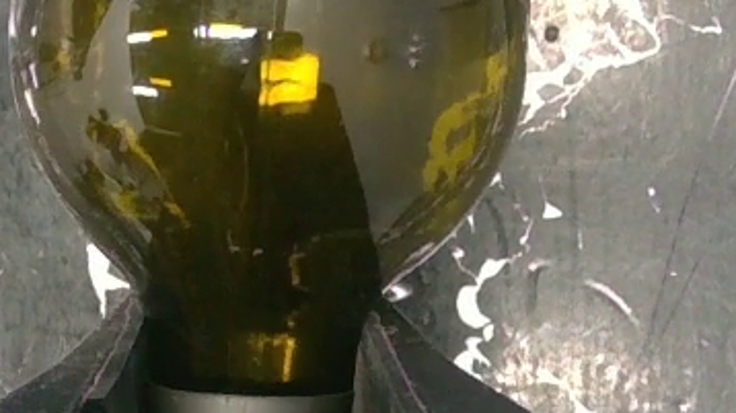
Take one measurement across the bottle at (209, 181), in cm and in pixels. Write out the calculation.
Physical size ≈ 6.0 cm
Edge pixels: (51, 177), (484, 188)
Apparent size = √((484 - 51)² + (188 - 177)²) = 433 px
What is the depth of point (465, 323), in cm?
21.0
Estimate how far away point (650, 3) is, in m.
0.196
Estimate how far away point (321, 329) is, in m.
0.118
